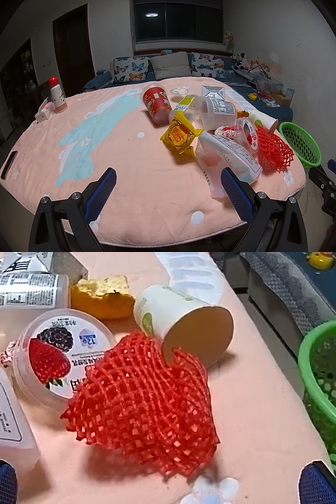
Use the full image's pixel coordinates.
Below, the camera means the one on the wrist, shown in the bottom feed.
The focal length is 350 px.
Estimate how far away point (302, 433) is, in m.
0.258
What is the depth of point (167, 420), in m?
0.234
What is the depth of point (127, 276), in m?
0.488
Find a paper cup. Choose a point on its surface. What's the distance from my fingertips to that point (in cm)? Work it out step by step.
Where the fingertips would meet: pixel (160, 461), depth: about 12.9 cm
Paper cup: pixel (186, 324), depth: about 28.6 cm
Forward = object depth - fingertip depth = 28.6 - 12.9 = 15.7 cm
Right of the fingertips: about 2.3 cm
Down from the fingertips: about -7.0 cm
Straight-line distance = sqrt(forward^2 + right^2 + down^2) = sqrt(15.7^2 + 2.3^2 + (-7.0)^2) = 17.3 cm
